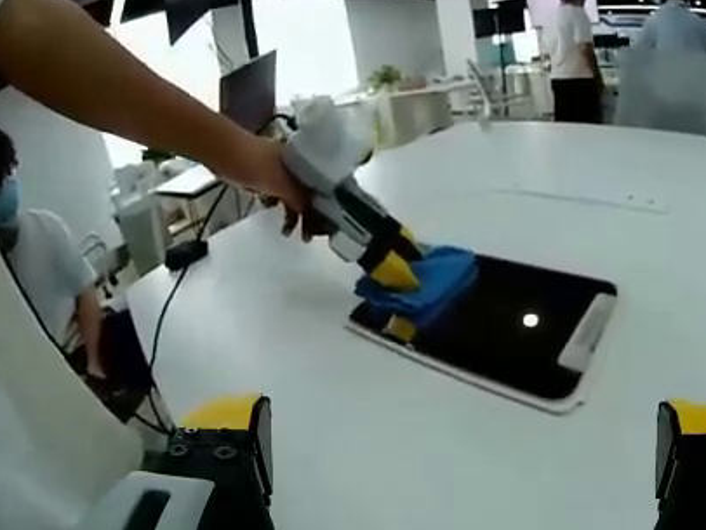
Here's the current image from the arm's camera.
The straight-line distance between the surface at (640, 468) and the surface at (451, 59) is 613.7 cm.
In this photo, of the surface at (308, 428) and the surface at (388, 0), the one closer to the camera is the surface at (308, 428).
Looking through the camera, the surface at (298, 360) is about 34.1 cm away.
The straight-line distance between the surface at (451, 49) and the surface at (315, 284) is 590.4 cm.
Of the pair the surface at (640, 468) and the surface at (451, 59), the one farther out is the surface at (451, 59).
Of the surface at (315, 284) and the surface at (451, 49), the shallower in depth is the surface at (315, 284).
